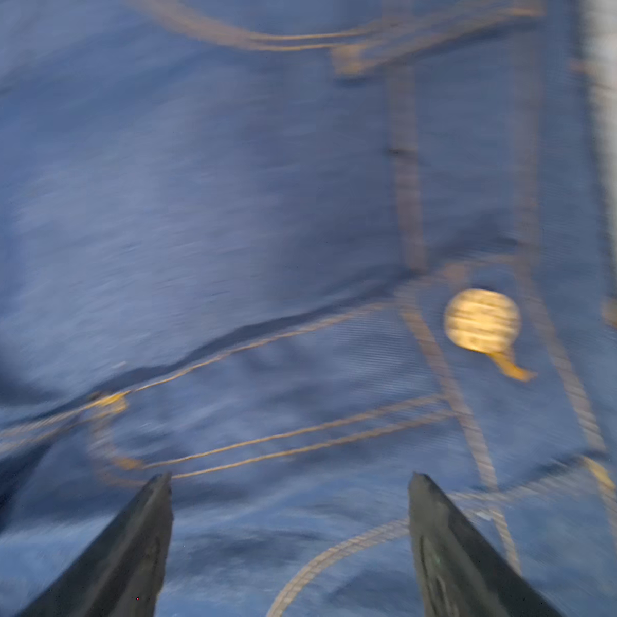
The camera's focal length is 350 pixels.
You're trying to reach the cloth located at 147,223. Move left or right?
Left.
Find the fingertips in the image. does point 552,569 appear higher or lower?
Lower.
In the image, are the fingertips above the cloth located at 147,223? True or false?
False.
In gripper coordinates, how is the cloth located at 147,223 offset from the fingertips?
Left by 58 mm; up by 47 mm; forward by 85 mm.
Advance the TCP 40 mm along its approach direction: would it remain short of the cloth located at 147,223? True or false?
True.
